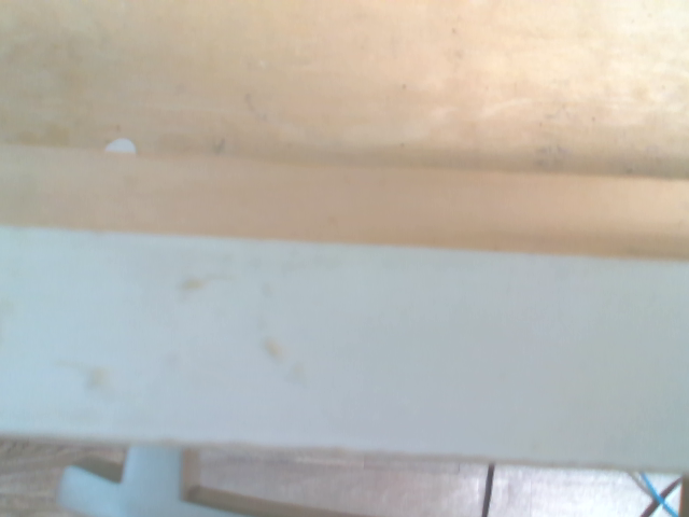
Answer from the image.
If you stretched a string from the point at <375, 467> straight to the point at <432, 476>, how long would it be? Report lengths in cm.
Roughly 7.5 cm.
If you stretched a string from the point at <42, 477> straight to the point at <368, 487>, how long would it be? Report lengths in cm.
Roughly 42.7 cm.
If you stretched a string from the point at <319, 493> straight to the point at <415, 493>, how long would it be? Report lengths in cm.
Roughly 12.4 cm.
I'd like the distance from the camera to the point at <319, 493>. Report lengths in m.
Roughly 0.854 m.
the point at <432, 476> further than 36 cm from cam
Yes.
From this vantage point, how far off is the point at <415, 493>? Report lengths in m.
Roughly 0.852 m.
